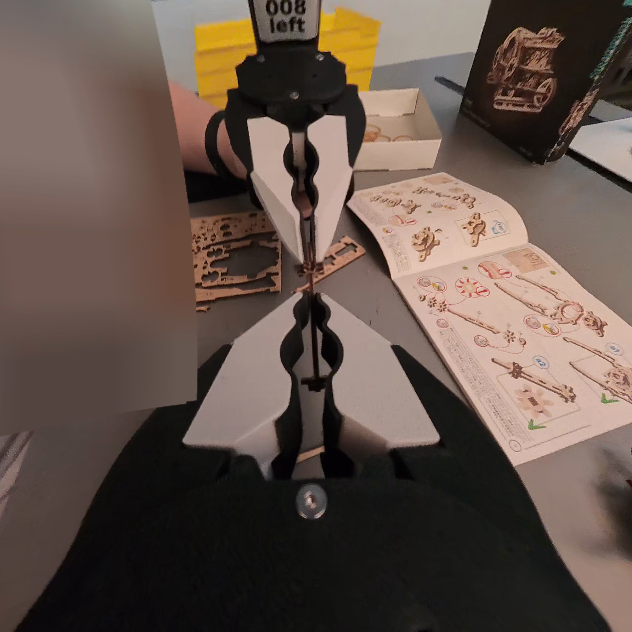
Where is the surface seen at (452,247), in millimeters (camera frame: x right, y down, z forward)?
(127, -63, 247)

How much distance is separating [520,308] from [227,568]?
250 mm

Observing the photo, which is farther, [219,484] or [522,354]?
[522,354]

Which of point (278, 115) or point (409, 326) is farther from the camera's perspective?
point (409, 326)

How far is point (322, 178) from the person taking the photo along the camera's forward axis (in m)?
0.155

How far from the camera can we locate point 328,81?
0.577 feet

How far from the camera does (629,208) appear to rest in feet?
0.898

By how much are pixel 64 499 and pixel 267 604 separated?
196mm

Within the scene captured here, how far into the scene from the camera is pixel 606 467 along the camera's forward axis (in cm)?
14.9

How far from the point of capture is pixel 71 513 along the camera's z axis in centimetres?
15.3

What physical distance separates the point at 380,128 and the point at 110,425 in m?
0.504

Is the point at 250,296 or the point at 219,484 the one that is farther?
the point at 250,296

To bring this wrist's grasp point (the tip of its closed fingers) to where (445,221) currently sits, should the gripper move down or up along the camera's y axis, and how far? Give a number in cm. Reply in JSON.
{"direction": "up", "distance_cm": 7.8}

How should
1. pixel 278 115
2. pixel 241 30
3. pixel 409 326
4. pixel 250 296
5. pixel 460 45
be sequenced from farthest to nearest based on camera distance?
pixel 460 45 > pixel 241 30 > pixel 250 296 > pixel 409 326 > pixel 278 115

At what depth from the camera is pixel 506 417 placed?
0.547ft

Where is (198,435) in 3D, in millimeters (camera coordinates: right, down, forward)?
(-29, 30, 66)

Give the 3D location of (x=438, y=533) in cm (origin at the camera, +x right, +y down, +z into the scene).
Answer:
(2.1, 3.8, 4.6)

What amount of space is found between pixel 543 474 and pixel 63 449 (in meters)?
0.294

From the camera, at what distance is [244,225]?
29.7cm

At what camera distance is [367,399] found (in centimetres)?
7.5

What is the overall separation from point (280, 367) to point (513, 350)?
188 mm

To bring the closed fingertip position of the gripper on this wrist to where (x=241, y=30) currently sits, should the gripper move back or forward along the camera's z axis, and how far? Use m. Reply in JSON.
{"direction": "forward", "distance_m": 0.347}

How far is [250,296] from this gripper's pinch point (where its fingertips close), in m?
0.104

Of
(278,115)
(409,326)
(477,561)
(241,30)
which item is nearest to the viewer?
(477,561)

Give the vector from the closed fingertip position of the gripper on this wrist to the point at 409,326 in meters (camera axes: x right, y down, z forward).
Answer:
(0.076, 0.021, 0.059)

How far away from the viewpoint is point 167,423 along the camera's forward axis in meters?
0.069

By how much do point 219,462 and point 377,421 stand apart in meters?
0.039
